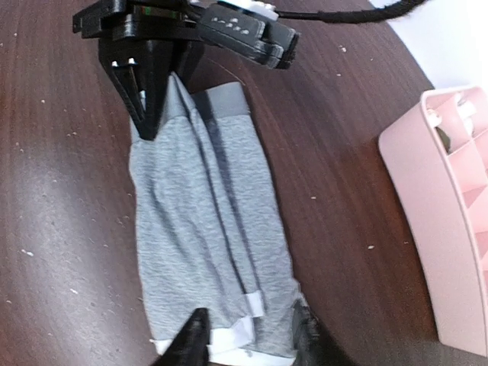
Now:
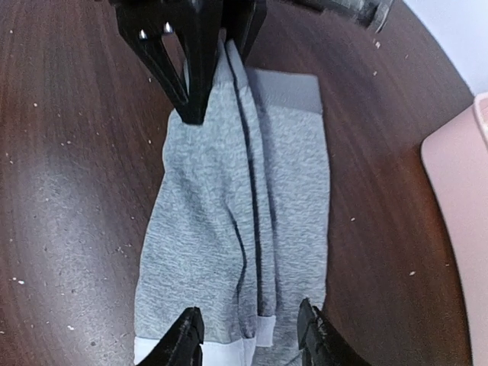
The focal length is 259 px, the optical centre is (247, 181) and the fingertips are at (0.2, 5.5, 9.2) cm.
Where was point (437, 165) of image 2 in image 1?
[392, 154]
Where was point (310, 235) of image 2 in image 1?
[264, 216]
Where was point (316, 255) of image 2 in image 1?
[274, 231]
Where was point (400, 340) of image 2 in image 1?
[363, 302]
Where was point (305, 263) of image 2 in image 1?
[267, 239]
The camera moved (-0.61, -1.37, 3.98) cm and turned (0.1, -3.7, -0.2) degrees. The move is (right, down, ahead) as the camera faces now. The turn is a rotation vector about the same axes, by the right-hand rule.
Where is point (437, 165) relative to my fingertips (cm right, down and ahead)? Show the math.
Same point in image 1: (392, 154)
Lens distortion: too large to triangulate
Depth ≈ 19.0 cm
Right of the camera ≈ 17.1 cm
Down from the camera ≈ -1.4 cm
From the fingertips = (right, down, depth) − fingertips = (17.1, -1.4, 19.0) − (0.2, 5.5, 9.2) = (16.9, -6.9, 9.8) cm
Between the fingers? no
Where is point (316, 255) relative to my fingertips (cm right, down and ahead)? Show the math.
Same point in image 1: (274, 231)
Lens distortion: too large to triangulate
Depth ≈ 16.4 cm
Right of the camera ≈ 4.6 cm
Down from the camera ≈ 5.0 cm
From the fingertips = (right, down, depth) − fingertips = (4.6, 5.0, 16.4) − (0.2, 5.5, 9.2) = (4.4, -0.5, 7.2) cm
Between the fingers? no
